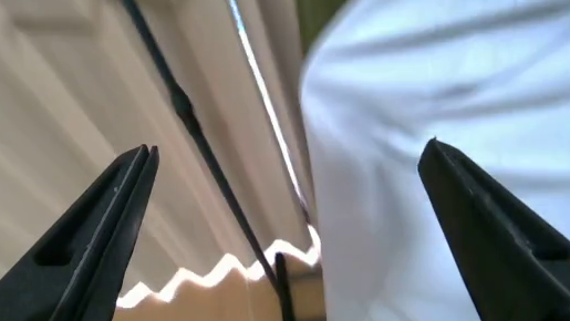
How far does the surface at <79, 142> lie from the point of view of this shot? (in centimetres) 79.4 centimetres.
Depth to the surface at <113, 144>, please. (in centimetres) 81.6 centimetres.
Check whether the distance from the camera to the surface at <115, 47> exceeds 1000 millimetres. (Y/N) N.
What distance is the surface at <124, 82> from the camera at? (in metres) 0.718 metres.
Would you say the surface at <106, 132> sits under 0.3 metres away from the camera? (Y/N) N.
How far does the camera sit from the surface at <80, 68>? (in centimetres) 68.1 centimetres.
